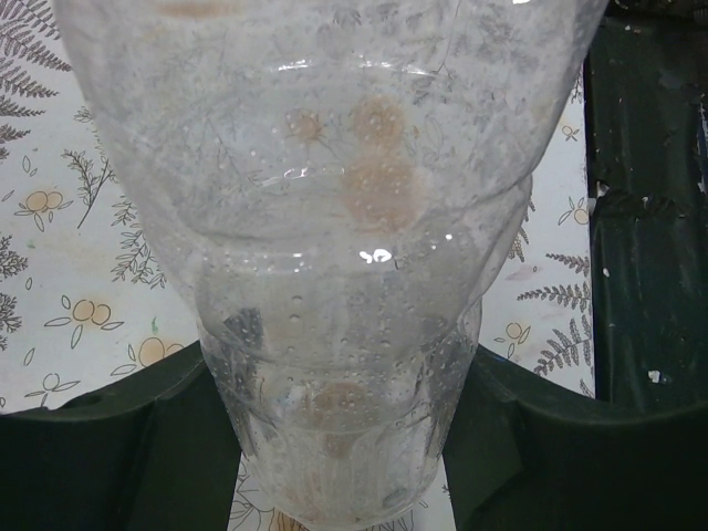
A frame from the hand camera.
Operator: From the camera's point of view, which is nearer: pixel (110, 331) or pixel (40, 19)?
[a] pixel (110, 331)
[b] pixel (40, 19)
Robot: a
Operator: Can you tell me whether pixel (643, 237) or pixel (128, 294) is closer to the camera?
[a] pixel (643, 237)
[b] pixel (128, 294)
Robot: b
Operator: Find the distance between pixel (512, 295) and the camera.
[a] 20.5 centimeters
[b] 44.2 centimeters
[c] 4.4 centimeters
[d] 9.5 centimeters
Robot: a
Operator: dist pixel (623, 303) to pixel (40, 19)?
[a] 21.6 centimeters
[b] 34.4 centimeters
Robot: b
Operator: 10 centimeters: is pixel (622, 310) farther than that from the camera?
[a] Yes
[b] No
Robot: a
Operator: Any idea how far pixel (512, 295) is from pixel (622, 310)?
[a] 23.4 centimeters
[b] 11.5 centimeters
[c] 5.7 centimeters
[d] 2.8 centimeters
Robot: c
